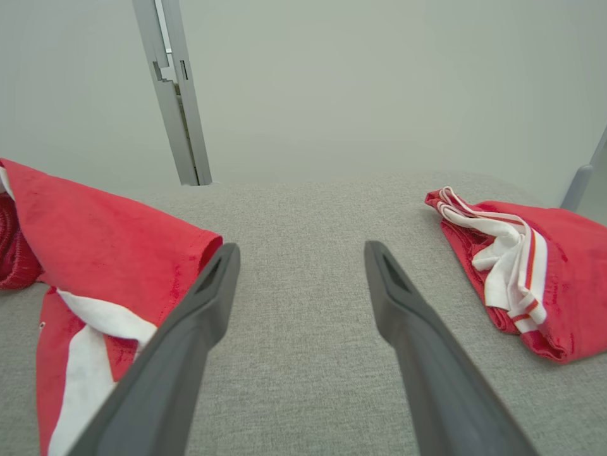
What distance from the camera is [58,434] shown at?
14.8 cm

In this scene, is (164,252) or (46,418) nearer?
(46,418)

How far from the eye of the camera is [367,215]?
345 mm

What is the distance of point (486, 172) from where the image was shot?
0.79 meters

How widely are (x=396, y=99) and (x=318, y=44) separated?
0.655 ft

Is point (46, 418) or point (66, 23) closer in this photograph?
point (46, 418)

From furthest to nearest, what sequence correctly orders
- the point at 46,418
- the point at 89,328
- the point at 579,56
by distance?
1. the point at 579,56
2. the point at 89,328
3. the point at 46,418

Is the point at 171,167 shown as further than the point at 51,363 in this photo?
Yes

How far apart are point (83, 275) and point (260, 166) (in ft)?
1.89

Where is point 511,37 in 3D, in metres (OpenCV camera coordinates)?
(0.414, -0.379, 0.626)

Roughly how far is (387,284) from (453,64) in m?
0.72

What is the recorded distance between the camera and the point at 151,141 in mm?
680

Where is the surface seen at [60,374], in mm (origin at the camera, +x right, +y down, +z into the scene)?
(-137, 83, 167)

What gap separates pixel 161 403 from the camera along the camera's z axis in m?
0.06

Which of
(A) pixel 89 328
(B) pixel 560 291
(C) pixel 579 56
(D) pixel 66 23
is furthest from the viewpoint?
(C) pixel 579 56

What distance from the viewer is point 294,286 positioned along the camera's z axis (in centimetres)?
25.3

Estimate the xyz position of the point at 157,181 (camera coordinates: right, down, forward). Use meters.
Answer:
(-0.348, -0.110, 0.729)

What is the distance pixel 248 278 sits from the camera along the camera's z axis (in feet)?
0.85

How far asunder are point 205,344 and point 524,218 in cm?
28.3

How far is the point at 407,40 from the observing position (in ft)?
2.02

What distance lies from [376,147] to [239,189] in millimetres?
422

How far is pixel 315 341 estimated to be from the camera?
0.694 ft

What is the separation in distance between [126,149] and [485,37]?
786mm
